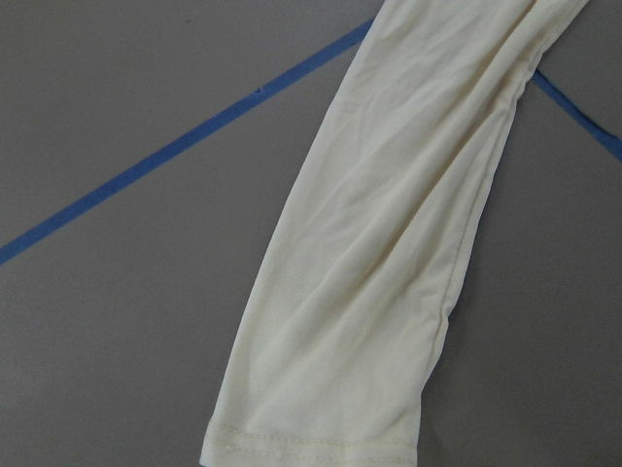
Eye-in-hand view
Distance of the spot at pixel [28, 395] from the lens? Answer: roughly 9.1 inches
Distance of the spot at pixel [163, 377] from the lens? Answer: roughly 8.9 inches
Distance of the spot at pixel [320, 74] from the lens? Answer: roughly 10.9 inches
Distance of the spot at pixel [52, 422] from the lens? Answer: roughly 8.8 inches
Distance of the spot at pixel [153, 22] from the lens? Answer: roughly 11.9 inches
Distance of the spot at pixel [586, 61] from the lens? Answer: roughly 10.2 inches
